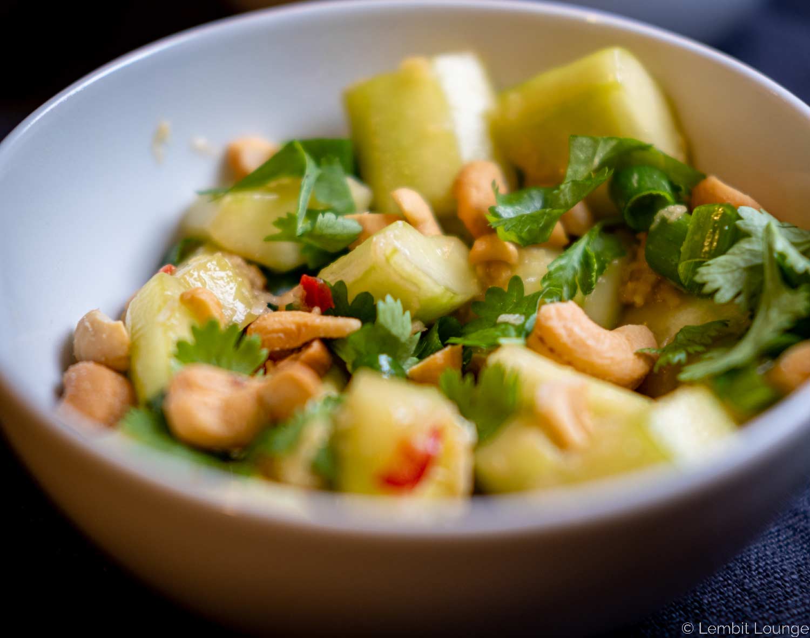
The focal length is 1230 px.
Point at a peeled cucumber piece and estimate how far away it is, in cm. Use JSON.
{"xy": [581, 112], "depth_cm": 26.9}
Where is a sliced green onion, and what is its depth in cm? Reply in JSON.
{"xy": [706, 239], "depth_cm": 24.3}
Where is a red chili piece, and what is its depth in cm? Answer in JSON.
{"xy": [413, 461], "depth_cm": 19.6}
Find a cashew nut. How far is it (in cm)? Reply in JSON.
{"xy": [591, 345], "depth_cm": 22.5}
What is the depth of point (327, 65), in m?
0.303
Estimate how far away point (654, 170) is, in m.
0.261
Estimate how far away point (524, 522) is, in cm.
17.4
